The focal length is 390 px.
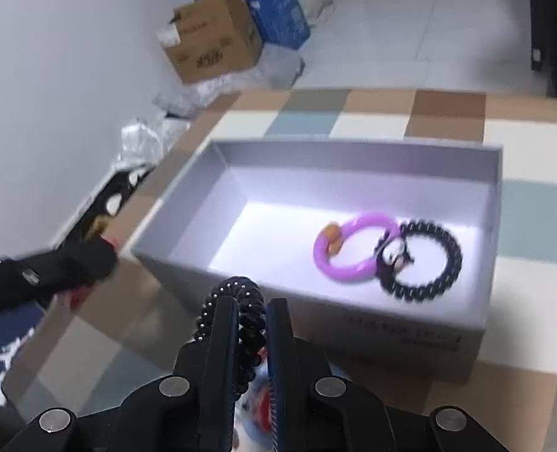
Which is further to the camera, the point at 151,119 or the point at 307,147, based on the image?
the point at 151,119

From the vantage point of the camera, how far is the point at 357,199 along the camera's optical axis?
0.780ft

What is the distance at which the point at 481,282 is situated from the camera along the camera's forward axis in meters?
0.160

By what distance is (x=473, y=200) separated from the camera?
196mm

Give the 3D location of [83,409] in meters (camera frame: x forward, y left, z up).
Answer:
(0.217, 0.127, -0.125)

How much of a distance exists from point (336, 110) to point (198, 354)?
28.8 cm

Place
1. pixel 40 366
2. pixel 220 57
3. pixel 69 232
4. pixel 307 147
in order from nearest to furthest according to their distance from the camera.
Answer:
pixel 307 147
pixel 40 366
pixel 69 232
pixel 220 57

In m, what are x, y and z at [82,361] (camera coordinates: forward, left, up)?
(0.245, 0.139, -0.100)

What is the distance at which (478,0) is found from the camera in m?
1.229

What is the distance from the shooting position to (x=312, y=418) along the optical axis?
0.073 m

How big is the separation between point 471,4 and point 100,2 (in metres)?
1.345

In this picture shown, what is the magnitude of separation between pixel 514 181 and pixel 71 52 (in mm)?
1097

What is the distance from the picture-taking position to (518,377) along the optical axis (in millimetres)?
151

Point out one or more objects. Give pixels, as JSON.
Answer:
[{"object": "black coil band", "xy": [251, 314]}]

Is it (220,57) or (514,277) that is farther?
(220,57)

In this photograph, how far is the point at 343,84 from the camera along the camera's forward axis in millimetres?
1123

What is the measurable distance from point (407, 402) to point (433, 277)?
0.070 meters

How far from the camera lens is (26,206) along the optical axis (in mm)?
892
